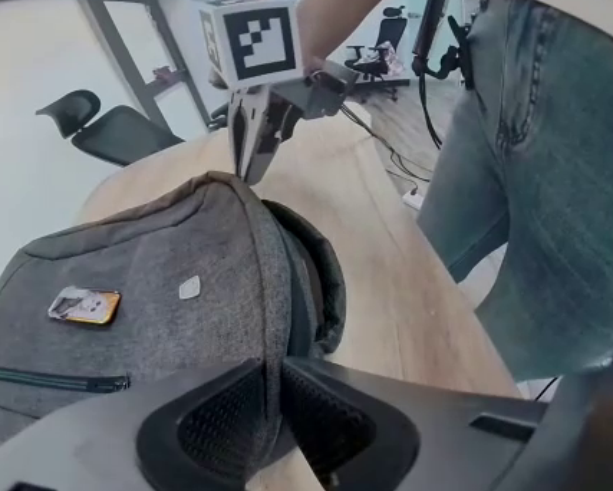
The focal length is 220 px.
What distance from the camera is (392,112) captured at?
2.074 meters

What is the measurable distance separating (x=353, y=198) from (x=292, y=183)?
8.6cm

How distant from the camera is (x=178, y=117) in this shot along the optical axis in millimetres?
1423

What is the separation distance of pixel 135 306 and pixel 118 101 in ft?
4.660

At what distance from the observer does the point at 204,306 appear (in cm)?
14.7

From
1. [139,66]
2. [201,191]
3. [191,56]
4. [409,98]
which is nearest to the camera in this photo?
[201,191]

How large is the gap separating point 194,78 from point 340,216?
232.1 cm

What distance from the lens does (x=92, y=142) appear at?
0.464m

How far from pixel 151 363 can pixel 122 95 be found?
153.4 centimetres

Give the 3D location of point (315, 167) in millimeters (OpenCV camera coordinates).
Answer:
(14, -110, 300)

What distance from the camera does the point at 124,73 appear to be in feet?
2.648

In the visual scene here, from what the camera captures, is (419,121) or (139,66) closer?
(139,66)

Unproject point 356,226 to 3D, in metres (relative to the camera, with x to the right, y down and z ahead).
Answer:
(0.051, -0.020, 0.221)

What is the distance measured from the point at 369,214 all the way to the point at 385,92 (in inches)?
119.40

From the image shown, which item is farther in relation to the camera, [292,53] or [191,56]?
[191,56]

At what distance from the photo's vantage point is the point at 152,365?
12.2cm

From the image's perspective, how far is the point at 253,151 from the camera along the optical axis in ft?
0.682

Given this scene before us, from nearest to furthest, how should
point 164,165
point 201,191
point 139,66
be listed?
point 201,191
point 164,165
point 139,66

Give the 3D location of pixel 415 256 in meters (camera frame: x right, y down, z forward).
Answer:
(0.098, 0.009, 0.192)

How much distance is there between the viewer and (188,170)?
1.214 feet

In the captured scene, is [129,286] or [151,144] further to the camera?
[151,144]

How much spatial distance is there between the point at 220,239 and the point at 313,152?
0.714 ft

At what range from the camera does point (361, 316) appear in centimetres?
16.4
